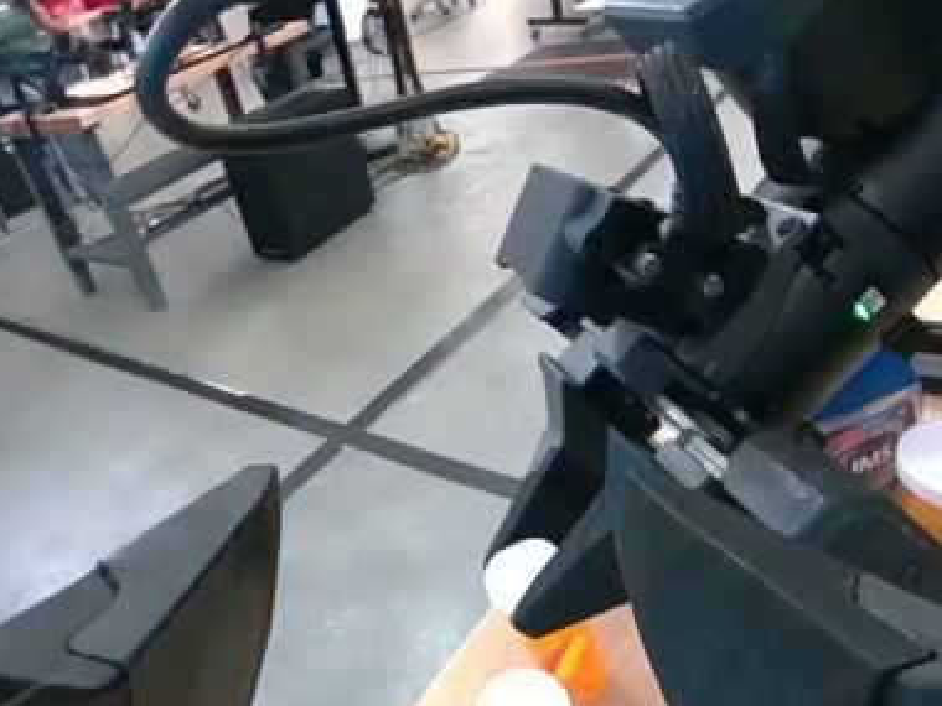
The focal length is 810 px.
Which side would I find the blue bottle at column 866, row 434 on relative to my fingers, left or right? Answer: right
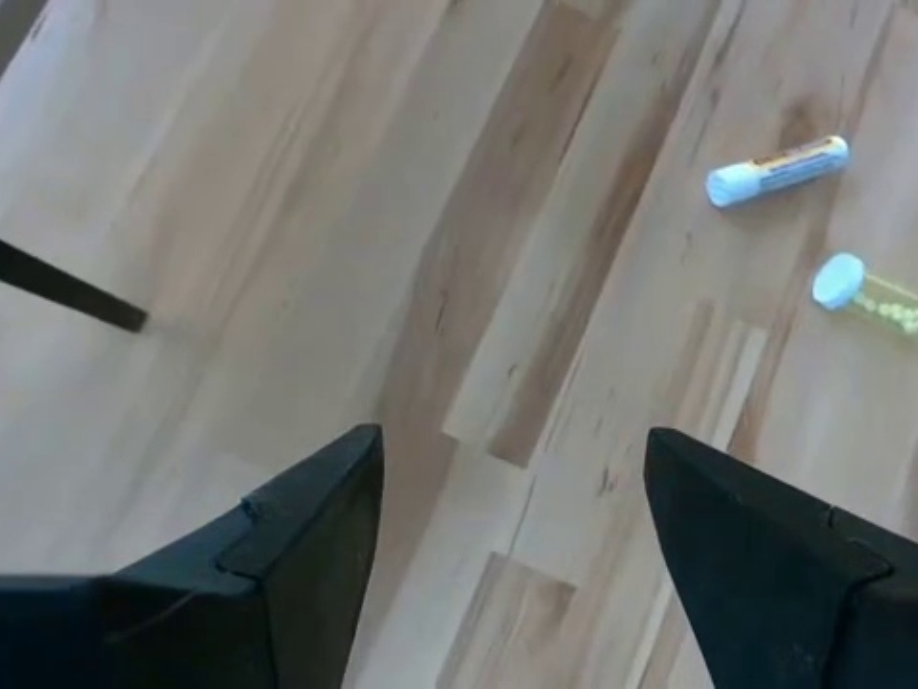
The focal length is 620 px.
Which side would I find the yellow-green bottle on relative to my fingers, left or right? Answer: right
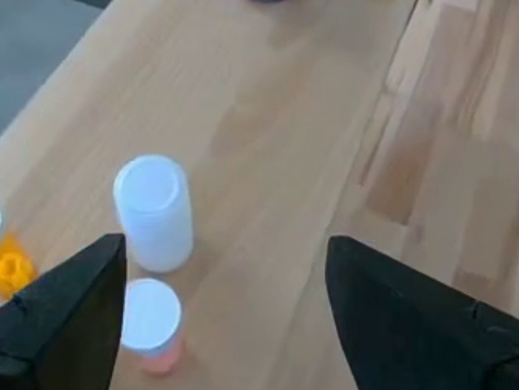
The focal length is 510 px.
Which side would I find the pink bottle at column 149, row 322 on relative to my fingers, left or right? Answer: left
